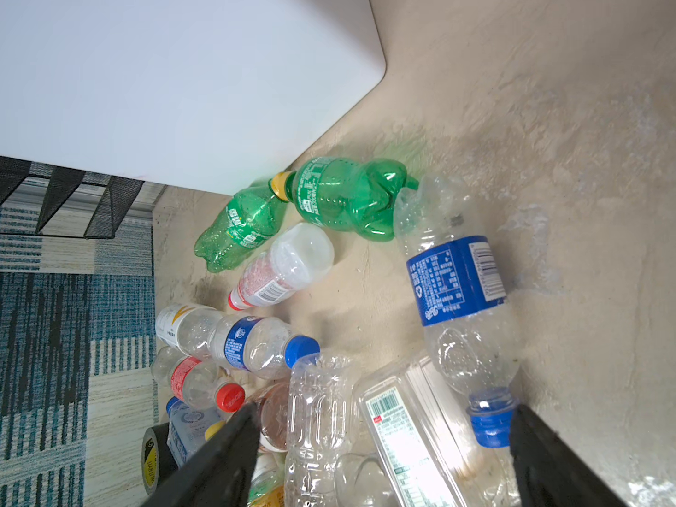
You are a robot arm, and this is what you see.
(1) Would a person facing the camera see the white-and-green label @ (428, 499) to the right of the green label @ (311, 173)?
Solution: No.
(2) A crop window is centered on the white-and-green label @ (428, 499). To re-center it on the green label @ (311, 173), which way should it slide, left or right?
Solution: Left.
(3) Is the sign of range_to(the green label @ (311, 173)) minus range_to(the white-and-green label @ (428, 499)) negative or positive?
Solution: Positive.
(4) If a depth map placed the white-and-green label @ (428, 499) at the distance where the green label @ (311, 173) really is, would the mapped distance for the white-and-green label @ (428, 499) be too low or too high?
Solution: Too high.
